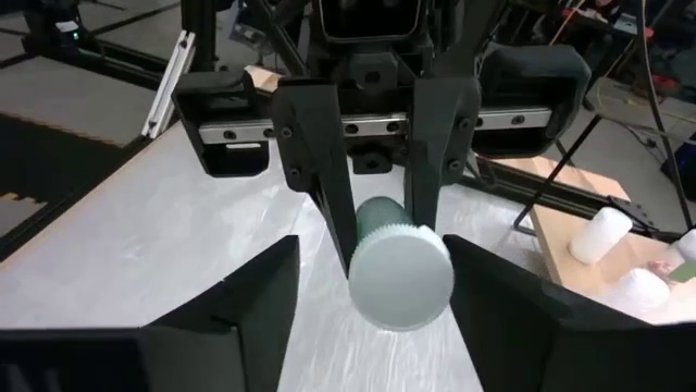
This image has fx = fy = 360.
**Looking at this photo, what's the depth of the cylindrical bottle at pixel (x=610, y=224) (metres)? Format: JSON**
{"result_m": 0.365}

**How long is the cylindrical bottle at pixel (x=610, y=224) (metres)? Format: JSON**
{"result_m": 0.066}

